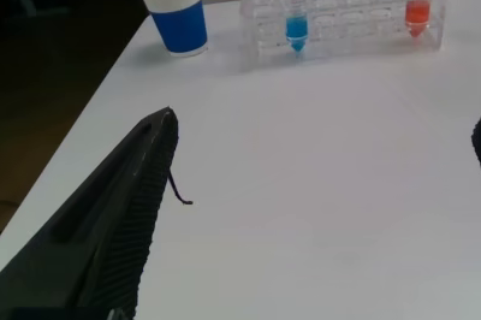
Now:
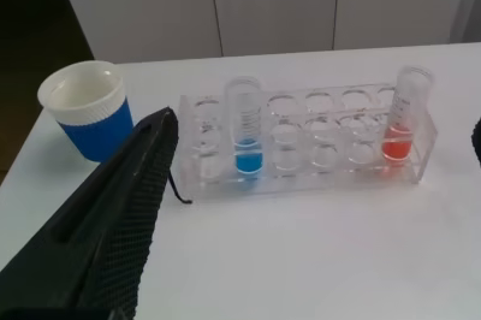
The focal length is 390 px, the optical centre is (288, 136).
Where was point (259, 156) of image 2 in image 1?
[305, 22]
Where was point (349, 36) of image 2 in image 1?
hidden
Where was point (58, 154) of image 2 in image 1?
[149, 56]
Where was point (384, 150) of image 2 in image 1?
[407, 15]
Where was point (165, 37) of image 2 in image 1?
hidden
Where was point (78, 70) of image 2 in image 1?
out of view
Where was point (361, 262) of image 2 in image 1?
[388, 90]
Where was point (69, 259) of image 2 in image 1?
on the gripper
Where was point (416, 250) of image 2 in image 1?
[436, 82]
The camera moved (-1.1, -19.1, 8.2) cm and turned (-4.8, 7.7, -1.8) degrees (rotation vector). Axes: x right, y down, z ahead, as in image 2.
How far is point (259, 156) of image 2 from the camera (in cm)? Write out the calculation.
Match in image 1: (305, 22)
Lens distortion: small
With the camera's turn undone = (305, 22) rotated by (4.8, -7.7, 1.8) degrees = (256, -15)
Disparity in y = -15 - 156 = -171 px
Pixels from centre = -15 - 136 = -151 px
Depth = (focal length * move down - pixels from centre * move ahead) / disparity = (390 * (-19.1) - (-151) * 8.2) / (-171) = (-7449 - (-1238.2)) / (-171) = -6210.8 / (-171) = 36.3 cm
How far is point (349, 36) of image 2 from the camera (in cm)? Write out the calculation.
Match in image 1: hidden, so can't triangulate
Depth ≈ 132.7 cm
